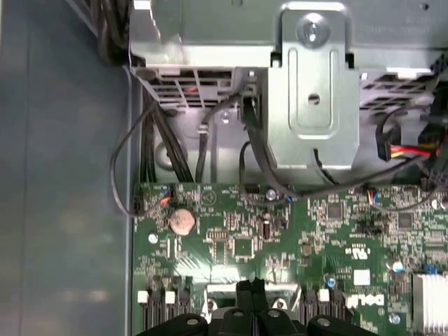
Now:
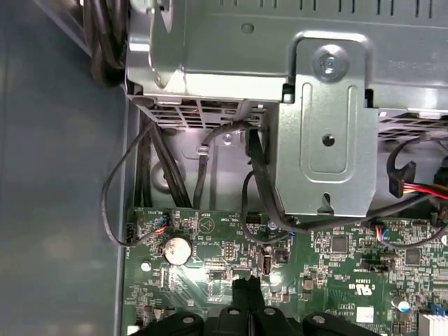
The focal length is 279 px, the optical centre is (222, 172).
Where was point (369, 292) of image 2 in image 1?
[365, 256]
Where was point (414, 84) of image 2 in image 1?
[390, 46]
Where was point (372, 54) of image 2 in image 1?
[350, 21]
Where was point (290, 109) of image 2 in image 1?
[278, 73]
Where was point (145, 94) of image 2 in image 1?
[147, 66]
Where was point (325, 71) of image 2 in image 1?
[309, 39]
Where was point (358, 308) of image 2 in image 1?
[355, 271]
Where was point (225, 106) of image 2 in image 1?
[220, 77]
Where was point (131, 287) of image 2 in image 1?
[139, 258]
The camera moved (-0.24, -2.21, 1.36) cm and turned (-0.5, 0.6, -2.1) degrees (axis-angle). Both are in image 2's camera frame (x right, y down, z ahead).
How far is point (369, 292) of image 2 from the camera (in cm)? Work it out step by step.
Same point in image 1: (365, 256)
Lens distortion: small
Without the rotation = (365, 256) rotated by (0.5, -0.6, 2.1) degrees = (358, 258)
Disparity in y = 258 - 292 = -34 px
Pixels from centre = 258 - 172 = 86 px
Depth = (focal length · move down - pixels from centre · move ahead) / disparity = (279 · (-2.21) - 86 · 1.36) / (-34) = (-616.59 - 116.96) / (-34) = -733.55 / (-34) = 21.6 cm
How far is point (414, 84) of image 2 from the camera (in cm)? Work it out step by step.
Same point in image 1: (390, 46)
Lens distortion: small
Without the rotation = (390, 46) rotated by (0.5, -0.6, 2.1) degrees = (391, 50)
Disparity in y = 50 - 84 = -34 px
Pixels from centre = 50 - 172 = -122 px
Depth = (focal length · move down - pixels from centre · move ahead) / disparity = (279 · (-2.21) - (-122) · 1.36) / (-34) = (-616.59 - (-165.92)) / (-34) = -450.67 / (-34) = 13.3 cm
